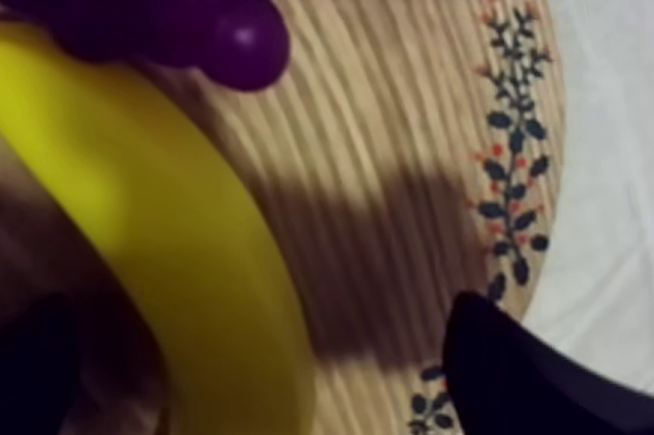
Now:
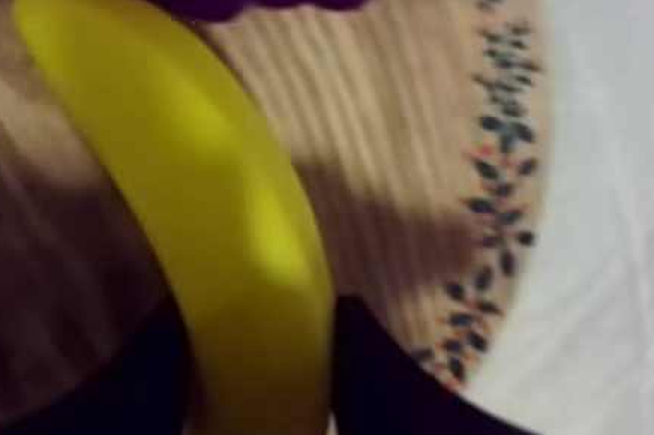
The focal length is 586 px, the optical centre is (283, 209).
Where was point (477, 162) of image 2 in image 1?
[486, 163]
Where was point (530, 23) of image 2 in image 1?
[536, 8]
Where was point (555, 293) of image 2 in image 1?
[569, 296]
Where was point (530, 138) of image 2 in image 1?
[540, 134]
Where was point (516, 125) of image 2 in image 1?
[525, 120]
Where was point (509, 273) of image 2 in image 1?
[522, 281]
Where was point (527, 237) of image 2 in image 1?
[540, 242]
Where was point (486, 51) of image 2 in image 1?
[492, 41]
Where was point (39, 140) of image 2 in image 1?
[4, 156]
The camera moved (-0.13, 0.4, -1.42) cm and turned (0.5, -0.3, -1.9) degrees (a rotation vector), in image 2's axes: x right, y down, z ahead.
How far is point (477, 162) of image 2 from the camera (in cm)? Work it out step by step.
Match in image 1: (486, 163)
Lens distortion: too large to triangulate
Depth by eye ≈ 15.7 cm
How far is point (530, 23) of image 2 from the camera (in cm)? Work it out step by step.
Match in image 1: (536, 8)
Lens distortion: too large to triangulate
Depth by eye ≈ 14.9 cm
